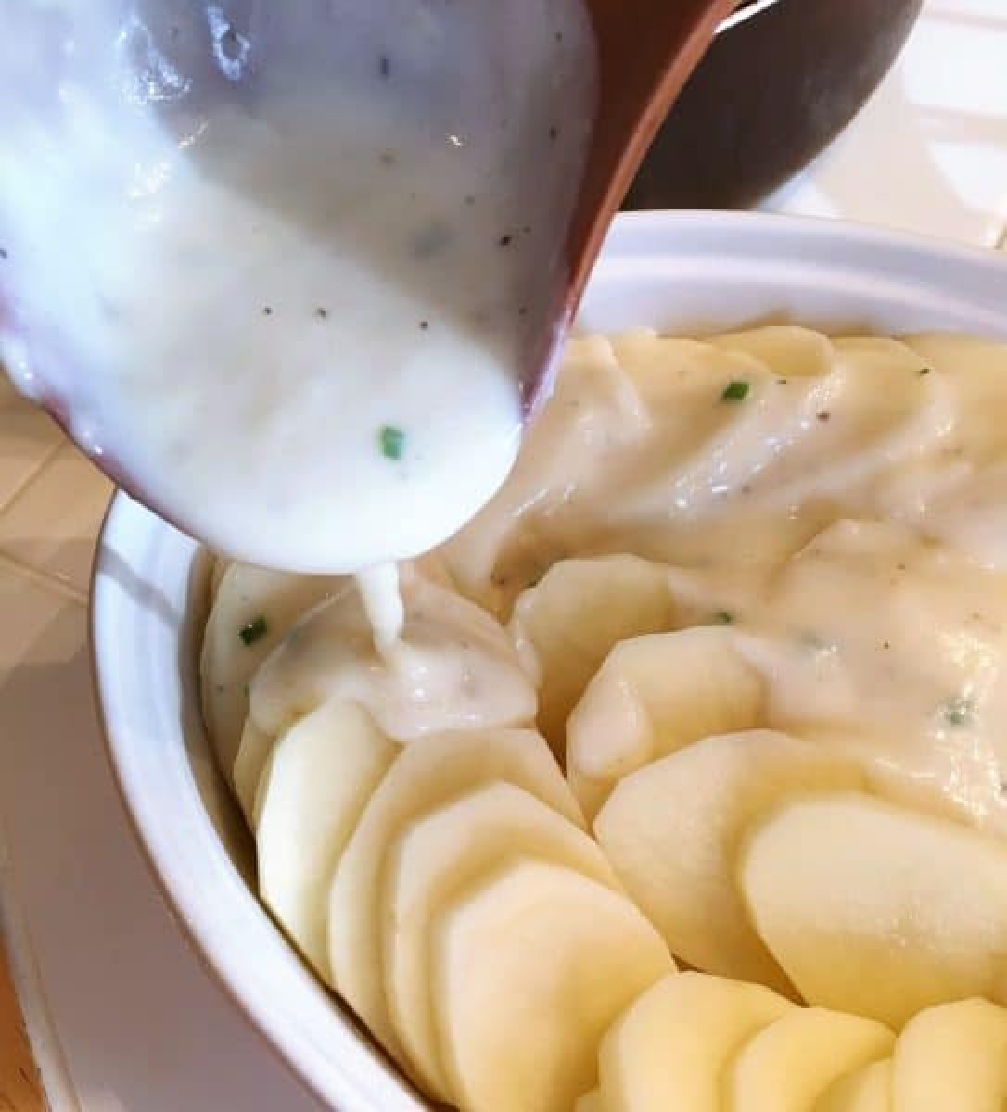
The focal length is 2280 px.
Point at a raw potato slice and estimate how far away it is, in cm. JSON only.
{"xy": [399, 808], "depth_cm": 45.0}
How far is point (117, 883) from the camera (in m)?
0.500
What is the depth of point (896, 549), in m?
0.496
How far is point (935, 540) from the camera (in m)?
0.500
